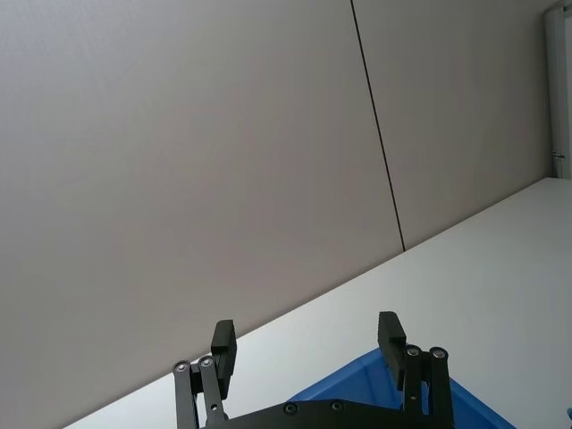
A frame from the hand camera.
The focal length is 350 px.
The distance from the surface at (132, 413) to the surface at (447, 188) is 26 inches.
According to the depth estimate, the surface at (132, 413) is 18 inches from the camera.
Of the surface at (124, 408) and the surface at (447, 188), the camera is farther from the surface at (447, 188).
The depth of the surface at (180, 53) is 18 inches.
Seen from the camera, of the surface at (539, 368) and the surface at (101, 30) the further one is the surface at (101, 30).
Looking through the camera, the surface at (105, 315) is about 19 inches away.
